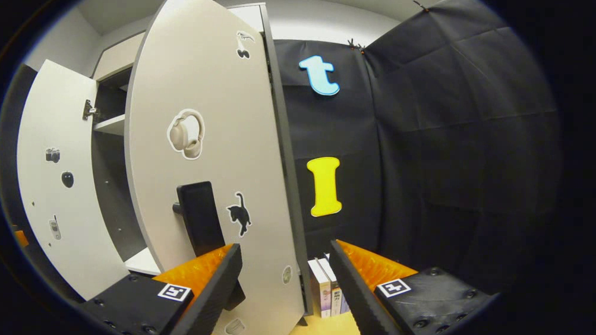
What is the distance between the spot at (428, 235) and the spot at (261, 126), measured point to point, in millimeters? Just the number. 936
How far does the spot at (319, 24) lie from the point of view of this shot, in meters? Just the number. 0.996
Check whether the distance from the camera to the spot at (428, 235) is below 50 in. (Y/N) Y
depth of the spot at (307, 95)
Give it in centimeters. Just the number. 90.7
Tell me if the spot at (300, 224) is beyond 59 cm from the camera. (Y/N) N
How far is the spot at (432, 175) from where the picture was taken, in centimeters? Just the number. 71.1
